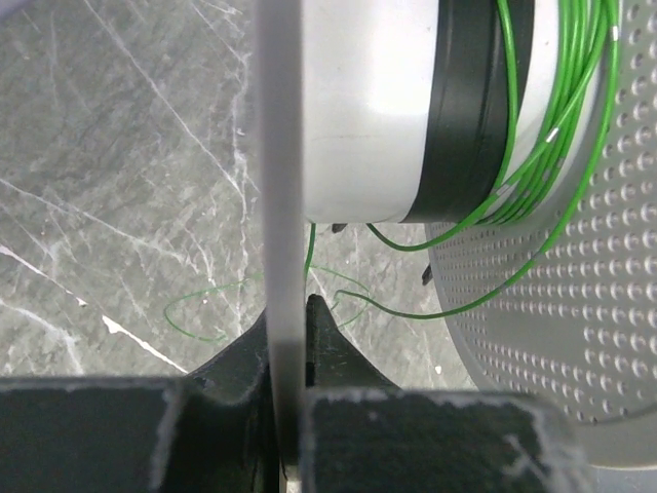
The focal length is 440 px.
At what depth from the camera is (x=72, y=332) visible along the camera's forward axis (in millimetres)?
410

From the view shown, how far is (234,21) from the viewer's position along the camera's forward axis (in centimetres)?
57.4

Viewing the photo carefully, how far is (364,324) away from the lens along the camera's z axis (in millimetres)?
541

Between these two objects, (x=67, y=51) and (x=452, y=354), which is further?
(x=452, y=354)

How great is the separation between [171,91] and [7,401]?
0.540 meters

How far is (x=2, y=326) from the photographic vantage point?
389 millimetres

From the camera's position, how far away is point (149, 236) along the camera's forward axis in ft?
1.515

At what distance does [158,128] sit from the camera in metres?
0.495

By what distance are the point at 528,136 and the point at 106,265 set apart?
42.5 cm

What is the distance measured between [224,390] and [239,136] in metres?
0.497

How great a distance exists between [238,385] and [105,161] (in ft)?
1.506

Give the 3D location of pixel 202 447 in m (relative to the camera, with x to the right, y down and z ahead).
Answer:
(-0.012, 0.019, 0.041)

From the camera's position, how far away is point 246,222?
0.511 m

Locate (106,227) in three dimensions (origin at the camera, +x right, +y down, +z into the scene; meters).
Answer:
(-0.226, -0.019, 0.446)

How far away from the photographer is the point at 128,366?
1.389 ft

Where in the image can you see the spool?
(370, 102)

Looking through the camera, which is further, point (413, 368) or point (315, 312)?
point (413, 368)

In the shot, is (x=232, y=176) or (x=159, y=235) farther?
(x=232, y=176)
